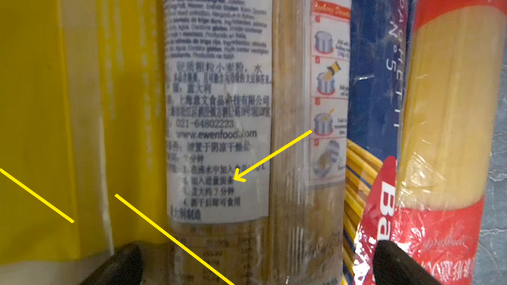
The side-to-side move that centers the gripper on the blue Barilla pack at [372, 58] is 5.0 cm to the right.
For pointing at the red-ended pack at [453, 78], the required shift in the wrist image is up.
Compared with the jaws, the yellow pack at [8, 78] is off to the left.
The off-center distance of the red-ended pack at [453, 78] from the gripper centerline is 11.5 cm to the right.
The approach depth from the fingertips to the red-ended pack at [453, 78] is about 7.8 cm.
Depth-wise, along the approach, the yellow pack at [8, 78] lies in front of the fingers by 1.9 cm.
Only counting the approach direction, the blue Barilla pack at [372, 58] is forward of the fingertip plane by 4.7 cm.
